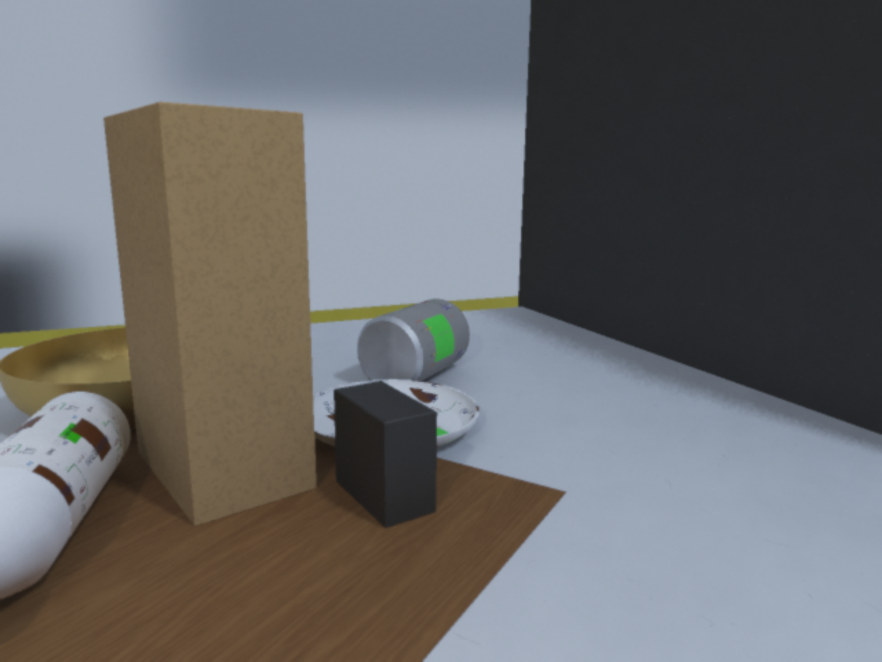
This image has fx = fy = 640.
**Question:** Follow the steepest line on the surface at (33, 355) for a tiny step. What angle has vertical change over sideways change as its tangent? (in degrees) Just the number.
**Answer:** 85

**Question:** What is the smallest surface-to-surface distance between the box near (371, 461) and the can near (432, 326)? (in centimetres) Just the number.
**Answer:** 15

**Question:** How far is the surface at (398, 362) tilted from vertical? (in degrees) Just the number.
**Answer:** 0

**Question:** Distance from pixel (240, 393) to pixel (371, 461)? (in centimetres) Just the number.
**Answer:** 9

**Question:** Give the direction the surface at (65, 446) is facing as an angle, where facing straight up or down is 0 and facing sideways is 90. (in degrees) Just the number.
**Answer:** 37

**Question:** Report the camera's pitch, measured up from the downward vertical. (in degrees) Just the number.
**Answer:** 76

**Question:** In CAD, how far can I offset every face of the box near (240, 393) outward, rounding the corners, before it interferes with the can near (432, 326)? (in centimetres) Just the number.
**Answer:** 14

